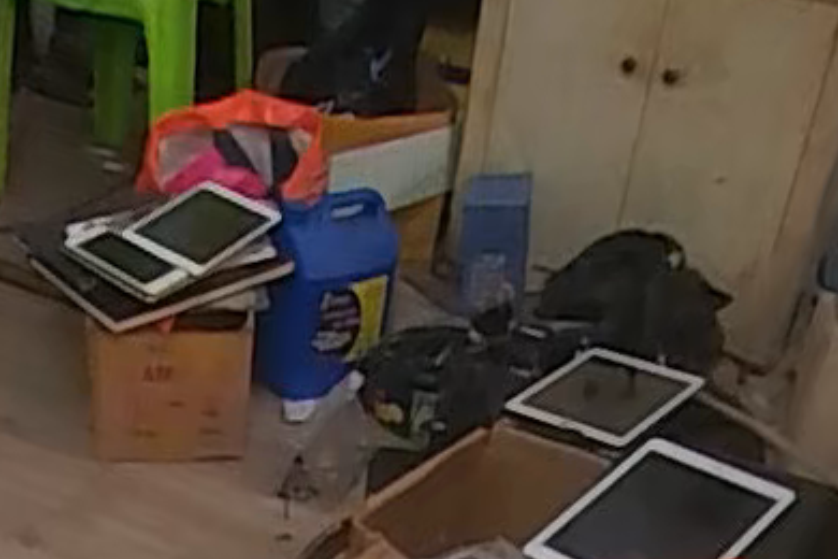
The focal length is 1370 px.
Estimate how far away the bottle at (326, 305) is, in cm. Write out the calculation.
Edge pixels: (341, 190), (298, 422)
True span ~ 32.5 cm
Span in the image = sqrt((341 - 298)**2 + (422 - 190)**2) = 236 px
Depth = focal length * true span / span in the image = 1370 * 32.5 / 236 = 188.7 cm
